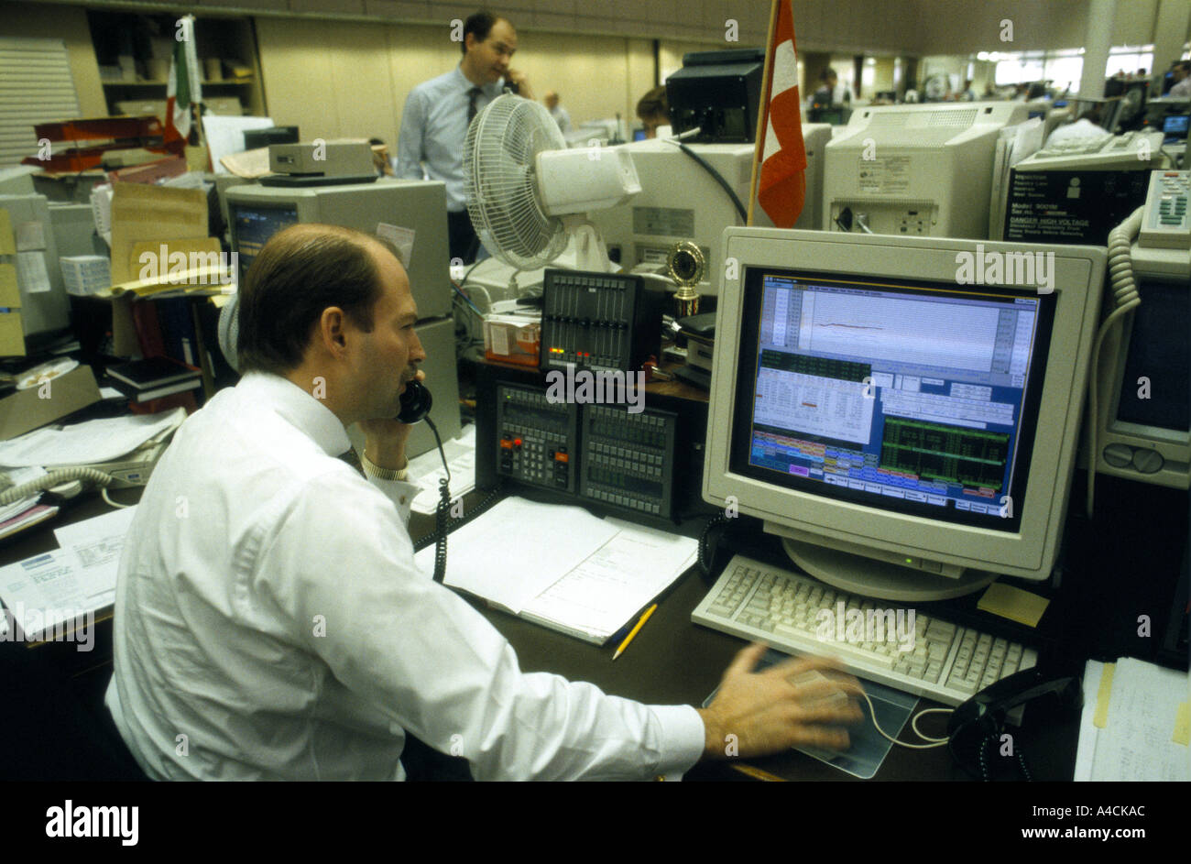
Measured across, the crt computer monitor located at (900, 403) comes to 18 inches.
Comparing the monitor stand located at (879, 575) with the black telephone handset located at (996, 714), the object at greater depth is the monitor stand.
Straight-line distance, the black telephone handset located at (996, 714) to the pile of documents located at (563, 566): 24 inches.
The true length of the monitor stand located at (879, 575), not its pixel size, is 11 inches.
Of the pile of documents located at (563, 566) and the white keyboard located at (844, 639), the more distant from the viewpoint is the pile of documents.
